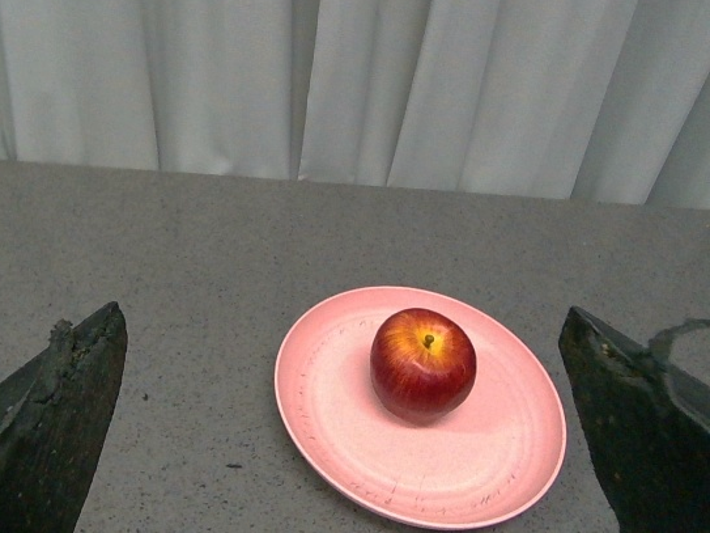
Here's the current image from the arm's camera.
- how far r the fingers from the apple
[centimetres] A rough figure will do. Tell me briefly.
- Looks like 30 cm.
